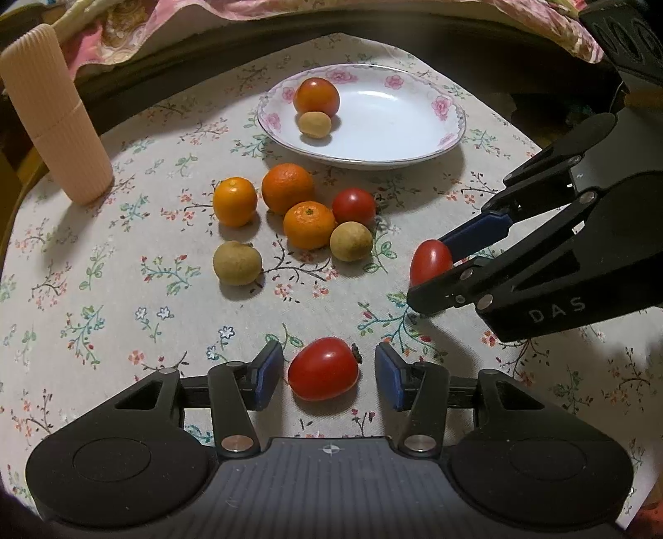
Q: Do you think the white flowered plate at (448,137) or the plum tomato at (431,263) is closer to the camera?
A: the plum tomato
Q: Compute the depth of the point at (175,120) in camera coordinates. Roughly is fine. Don't use digits.
A: twelve inches
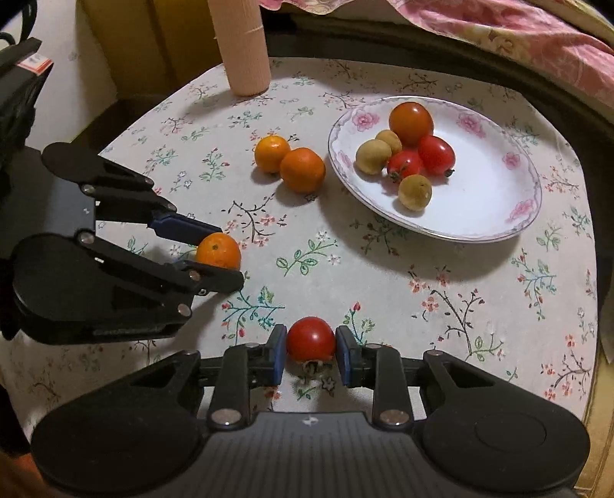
Q: Do you think the point at (480,88) or the tomato at (311,338) is closer to the camera?
A: the tomato at (311,338)
Q: Compute the depth of the point at (118,56) in camera coordinates. Roughly is fine. Don't use digits.
A: twenty-three inches
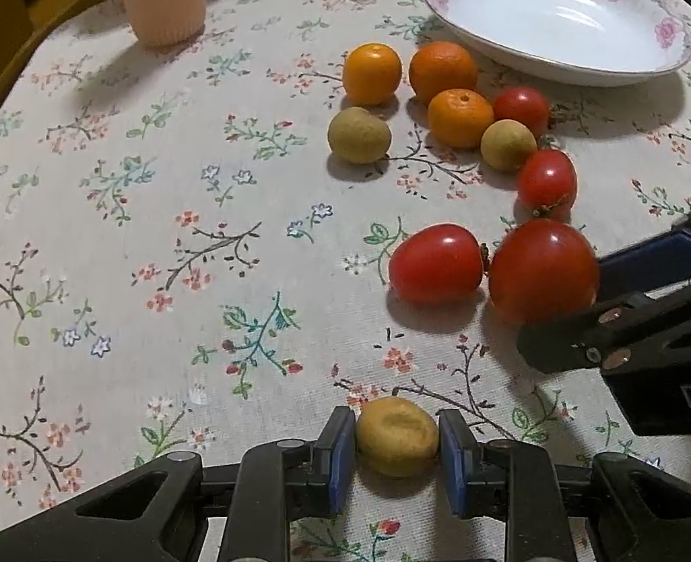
Q: Do you think the point at (274,542) or the dented longan at (397,435) is closer to the camera?
A: the point at (274,542)
Q: Compute the depth of the point at (436,105) in camera coordinates. Roughly is fine. Don't use digits.
A: nine inches
